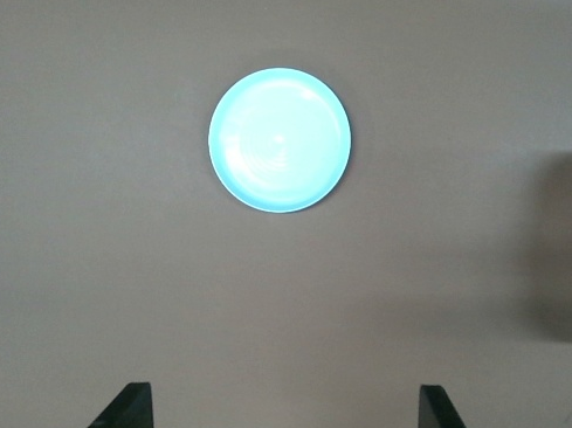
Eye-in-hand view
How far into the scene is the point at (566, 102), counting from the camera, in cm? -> 57.6
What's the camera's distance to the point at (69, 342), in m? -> 0.659
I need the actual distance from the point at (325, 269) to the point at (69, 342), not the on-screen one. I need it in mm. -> 384
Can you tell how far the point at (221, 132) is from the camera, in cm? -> 61.0
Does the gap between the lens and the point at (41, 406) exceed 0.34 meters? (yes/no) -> Yes
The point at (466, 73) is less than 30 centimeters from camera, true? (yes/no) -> No
